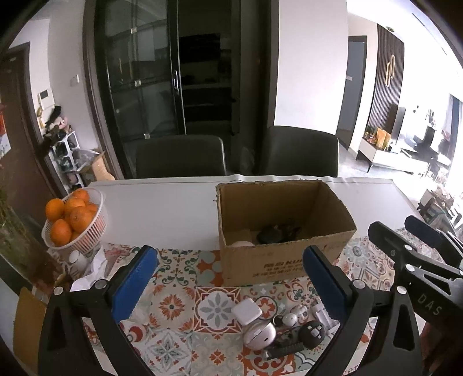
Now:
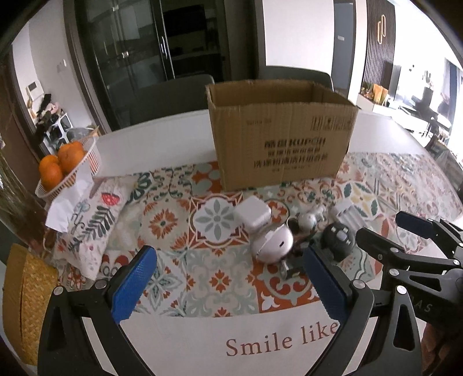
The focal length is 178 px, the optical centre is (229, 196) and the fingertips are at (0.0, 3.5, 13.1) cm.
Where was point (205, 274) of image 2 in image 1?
[206, 351]
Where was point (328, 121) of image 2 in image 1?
[324, 246]
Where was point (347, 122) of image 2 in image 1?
[343, 242]
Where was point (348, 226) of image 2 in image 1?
[323, 322]
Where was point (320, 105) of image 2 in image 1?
[320, 238]
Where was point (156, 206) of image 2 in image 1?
[164, 289]
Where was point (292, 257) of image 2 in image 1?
[272, 349]
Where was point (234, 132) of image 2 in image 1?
[239, 261]
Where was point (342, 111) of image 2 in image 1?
[339, 237]
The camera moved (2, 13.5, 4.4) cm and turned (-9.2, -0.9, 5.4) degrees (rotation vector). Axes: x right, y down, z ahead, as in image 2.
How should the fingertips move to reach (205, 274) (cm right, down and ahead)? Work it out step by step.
Same point in image 1: (206, 351)
Lens distortion: too large to triangulate
Estimated depth ≈ 22.7 cm
Right of the camera ≈ -3.3 cm
Down from the camera ≈ 10.6 cm
Offset = (right, down, depth) − fingertips = (-3.3, 10.6, 22.7) − (0.0, 3.5, 13.1) = (-3.3, 7.1, 9.6) cm
Between the fingers? no
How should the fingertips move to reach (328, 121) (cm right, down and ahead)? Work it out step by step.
Same point in image 1: (324, 246)
Lens distortion: too large to triangulate
Estimated depth ≈ 21.5 cm
Right of the camera ≈ 14.4 cm
Down from the camera ≈ -11.0 cm
Offset = (right, down, depth) − fingertips = (14.4, -11.0, 21.5) − (0.0, 3.5, 13.1) = (14.4, -14.5, 8.4) cm
Between the fingers? no
